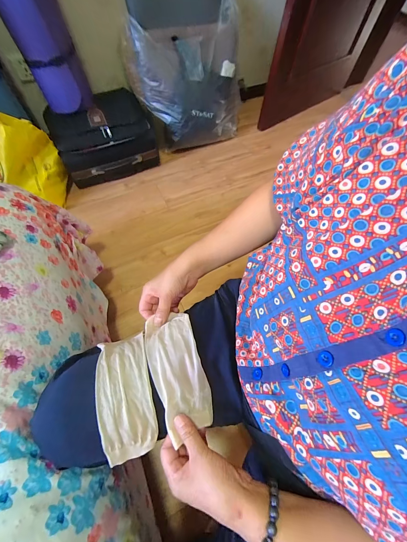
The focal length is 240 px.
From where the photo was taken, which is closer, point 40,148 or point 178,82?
point 40,148

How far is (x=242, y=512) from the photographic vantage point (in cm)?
24.2

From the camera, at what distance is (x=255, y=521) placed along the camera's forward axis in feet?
0.78

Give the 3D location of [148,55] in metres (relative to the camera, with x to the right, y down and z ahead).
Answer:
(-0.237, -0.935, 1.028)

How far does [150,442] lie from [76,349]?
0.26 meters

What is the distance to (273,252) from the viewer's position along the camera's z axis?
0.30m

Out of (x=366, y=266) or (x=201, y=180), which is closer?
(x=366, y=266)

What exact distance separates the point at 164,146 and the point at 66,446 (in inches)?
50.73

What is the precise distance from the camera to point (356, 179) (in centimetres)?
19.6

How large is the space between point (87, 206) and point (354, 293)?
3.737ft

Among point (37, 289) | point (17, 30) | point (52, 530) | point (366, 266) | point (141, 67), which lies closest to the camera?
point (366, 266)

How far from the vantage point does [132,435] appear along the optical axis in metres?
0.30

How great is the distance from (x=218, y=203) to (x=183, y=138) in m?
0.42

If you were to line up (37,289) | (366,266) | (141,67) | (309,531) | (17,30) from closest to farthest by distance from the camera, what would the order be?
(366,266) < (309,531) < (37,289) < (17,30) < (141,67)

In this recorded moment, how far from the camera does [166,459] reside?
11.65 inches

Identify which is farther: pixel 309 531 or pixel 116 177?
pixel 116 177

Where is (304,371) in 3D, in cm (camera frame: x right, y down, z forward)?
(9.3, 9.3, 21.8)

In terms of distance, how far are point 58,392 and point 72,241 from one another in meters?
0.46

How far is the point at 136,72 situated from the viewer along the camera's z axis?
3.535ft

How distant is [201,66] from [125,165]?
577mm

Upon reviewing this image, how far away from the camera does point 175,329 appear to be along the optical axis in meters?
0.37

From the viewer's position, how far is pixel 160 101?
3.775 ft

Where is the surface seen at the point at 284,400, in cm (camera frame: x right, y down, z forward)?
(8.5, 13.7, 25.0)
